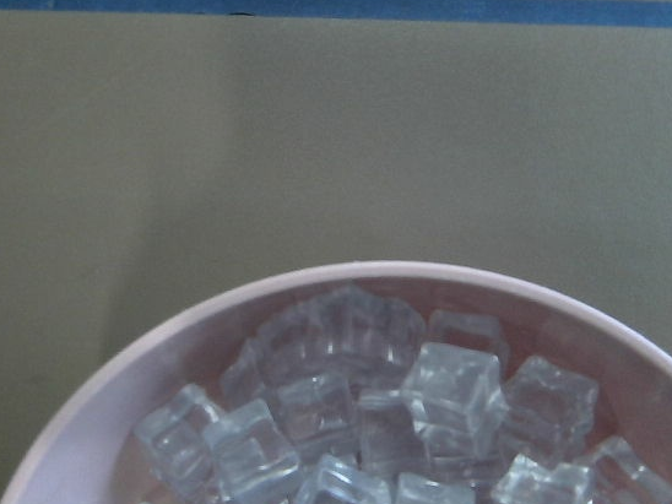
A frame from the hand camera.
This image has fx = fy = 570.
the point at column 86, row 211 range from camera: 228 mm
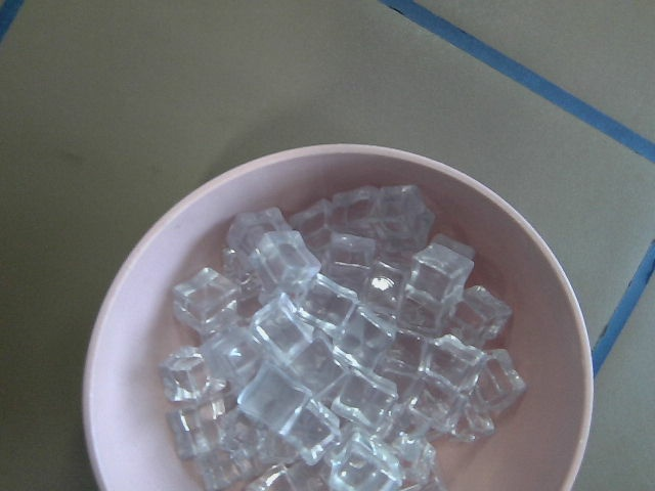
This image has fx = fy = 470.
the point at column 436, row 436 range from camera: 239 mm
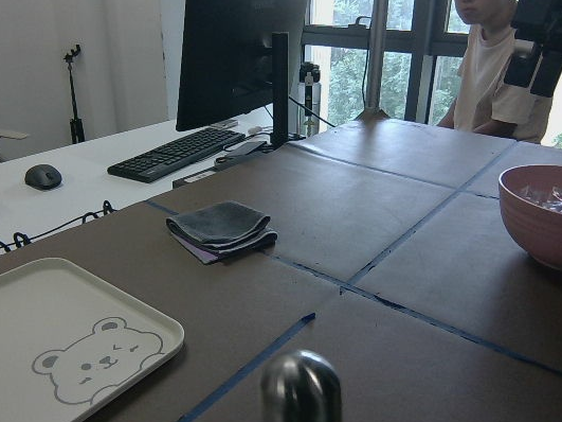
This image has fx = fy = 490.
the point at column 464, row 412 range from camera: 432 mm
